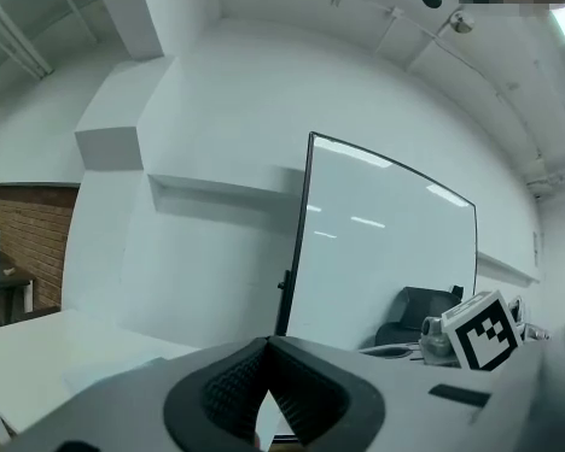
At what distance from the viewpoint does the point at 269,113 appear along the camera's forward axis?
2.919ft

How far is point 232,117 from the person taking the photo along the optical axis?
2.778 ft

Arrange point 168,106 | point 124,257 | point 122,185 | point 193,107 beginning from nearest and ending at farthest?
point 124,257, point 122,185, point 168,106, point 193,107

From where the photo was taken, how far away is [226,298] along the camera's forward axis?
2.693 feet

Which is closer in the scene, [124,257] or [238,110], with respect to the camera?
[124,257]

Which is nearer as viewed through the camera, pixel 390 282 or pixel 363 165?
pixel 390 282

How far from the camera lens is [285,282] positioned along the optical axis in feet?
1.949

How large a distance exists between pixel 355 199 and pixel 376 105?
0.865 m

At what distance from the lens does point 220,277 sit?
835 mm

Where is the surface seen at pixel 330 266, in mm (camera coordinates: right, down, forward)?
(174, 145, 638)

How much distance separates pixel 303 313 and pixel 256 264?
1.241 feet

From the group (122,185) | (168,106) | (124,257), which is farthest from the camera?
(168,106)

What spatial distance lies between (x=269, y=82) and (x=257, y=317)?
1.313m

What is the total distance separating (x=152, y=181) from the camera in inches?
30.25

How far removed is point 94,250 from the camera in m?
0.571

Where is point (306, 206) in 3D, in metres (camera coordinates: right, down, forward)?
(0.085, -0.071, 0.663)

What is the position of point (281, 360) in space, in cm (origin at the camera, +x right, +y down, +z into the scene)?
(0.1, 7.3, 8.2)

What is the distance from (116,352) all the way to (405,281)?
1144 millimetres

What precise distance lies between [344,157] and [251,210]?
504 mm

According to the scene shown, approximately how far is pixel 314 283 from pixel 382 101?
4.318 feet

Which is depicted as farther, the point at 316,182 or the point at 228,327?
the point at 228,327

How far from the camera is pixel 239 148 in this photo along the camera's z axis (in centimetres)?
81.6

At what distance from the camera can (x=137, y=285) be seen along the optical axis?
2.242ft
